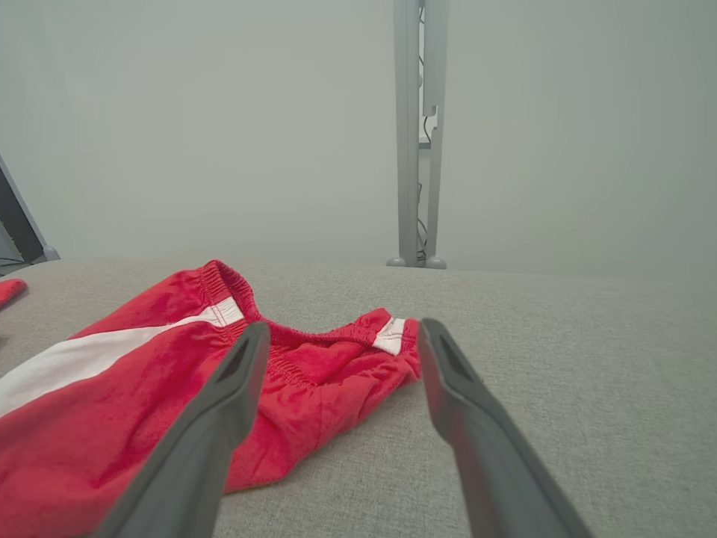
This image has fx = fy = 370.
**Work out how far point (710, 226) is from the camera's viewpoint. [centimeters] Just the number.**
55.7

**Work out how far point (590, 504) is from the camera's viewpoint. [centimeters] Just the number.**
17.2

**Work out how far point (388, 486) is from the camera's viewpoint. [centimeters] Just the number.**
18.2

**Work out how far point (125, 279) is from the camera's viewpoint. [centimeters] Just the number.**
42.8

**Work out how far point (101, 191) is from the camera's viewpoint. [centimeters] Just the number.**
80.1

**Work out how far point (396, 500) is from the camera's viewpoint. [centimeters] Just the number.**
17.5

